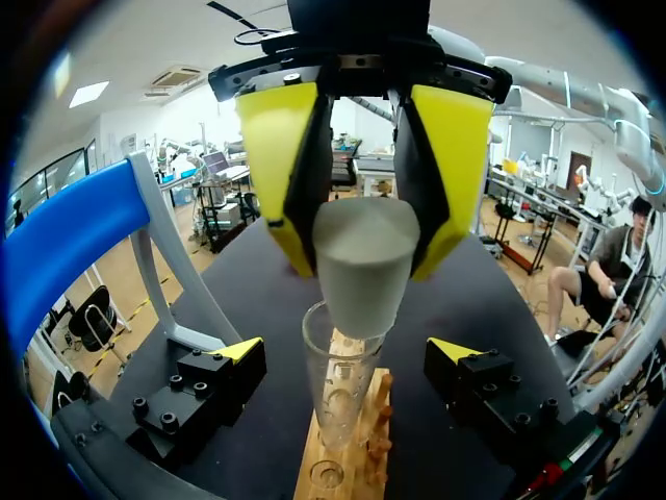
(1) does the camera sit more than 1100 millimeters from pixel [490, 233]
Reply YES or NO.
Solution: YES
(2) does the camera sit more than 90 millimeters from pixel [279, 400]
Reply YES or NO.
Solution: YES
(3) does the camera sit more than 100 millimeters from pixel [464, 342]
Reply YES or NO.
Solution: YES
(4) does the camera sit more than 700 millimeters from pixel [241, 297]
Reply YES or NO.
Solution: NO
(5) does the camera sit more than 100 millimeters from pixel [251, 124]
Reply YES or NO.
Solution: NO
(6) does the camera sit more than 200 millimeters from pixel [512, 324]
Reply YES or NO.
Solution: YES
